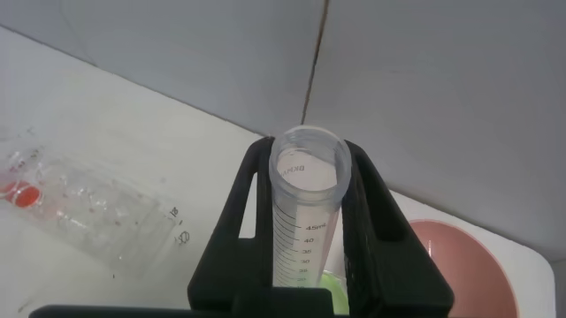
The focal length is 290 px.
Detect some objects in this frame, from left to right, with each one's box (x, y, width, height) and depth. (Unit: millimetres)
- clear plastic bottle: [0, 147, 175, 129]; 373 mm
- pink bowl: [410, 221, 108, 97]; 324 mm

